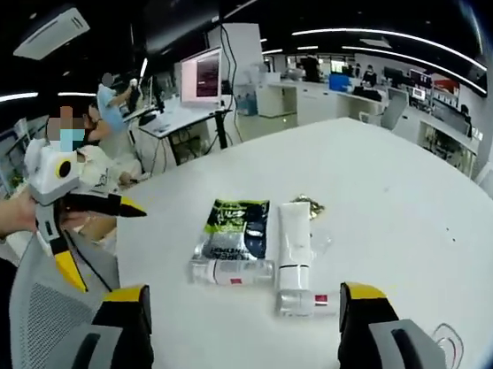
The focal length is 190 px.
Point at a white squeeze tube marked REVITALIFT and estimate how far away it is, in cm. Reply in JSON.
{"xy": [295, 257], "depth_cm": 24.7}
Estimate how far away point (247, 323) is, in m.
0.208
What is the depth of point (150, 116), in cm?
71.8
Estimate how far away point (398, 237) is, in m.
0.262
